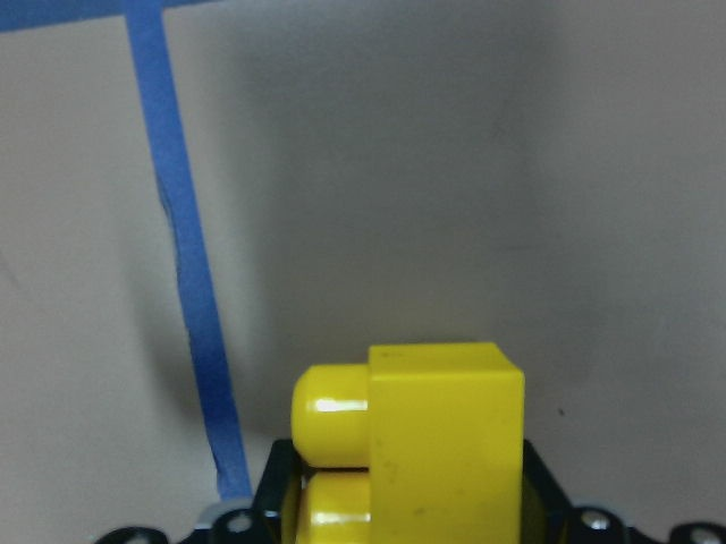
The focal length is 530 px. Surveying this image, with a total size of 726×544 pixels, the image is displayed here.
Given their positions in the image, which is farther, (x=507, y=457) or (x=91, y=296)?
(x=91, y=296)

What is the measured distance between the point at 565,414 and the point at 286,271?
0.318ft

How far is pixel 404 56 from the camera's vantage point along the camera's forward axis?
0.150m

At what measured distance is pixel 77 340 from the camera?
0.157 meters

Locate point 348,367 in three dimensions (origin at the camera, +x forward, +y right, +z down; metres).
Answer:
(0.142, -0.005, 0.025)

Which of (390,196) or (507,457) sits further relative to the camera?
(390,196)

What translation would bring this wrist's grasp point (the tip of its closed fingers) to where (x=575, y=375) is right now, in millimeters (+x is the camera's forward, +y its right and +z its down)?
(2, 52, -26)

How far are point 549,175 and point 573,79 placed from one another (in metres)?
0.028

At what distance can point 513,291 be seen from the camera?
6.26 inches

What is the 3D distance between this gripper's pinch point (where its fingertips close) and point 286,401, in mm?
41

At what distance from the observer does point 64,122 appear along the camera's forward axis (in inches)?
5.89

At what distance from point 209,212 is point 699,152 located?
14.6cm

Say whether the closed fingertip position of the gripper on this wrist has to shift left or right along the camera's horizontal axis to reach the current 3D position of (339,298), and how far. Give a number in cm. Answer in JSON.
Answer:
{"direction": "left", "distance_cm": 2.0}

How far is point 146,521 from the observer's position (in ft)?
0.536

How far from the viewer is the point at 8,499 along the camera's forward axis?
0.161 m

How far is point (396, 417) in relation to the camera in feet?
0.420

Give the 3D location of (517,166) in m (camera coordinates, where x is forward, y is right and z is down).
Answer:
(0.155, 0.045, -0.032)

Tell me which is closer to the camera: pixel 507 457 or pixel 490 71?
pixel 507 457

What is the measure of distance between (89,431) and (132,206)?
2.74 inches

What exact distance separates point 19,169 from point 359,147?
9.8 cm

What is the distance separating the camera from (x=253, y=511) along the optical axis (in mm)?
113

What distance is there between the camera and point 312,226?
0.155 metres

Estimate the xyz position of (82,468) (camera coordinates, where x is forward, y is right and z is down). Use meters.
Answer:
(0.161, -0.087, 0.060)

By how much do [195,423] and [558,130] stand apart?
139mm
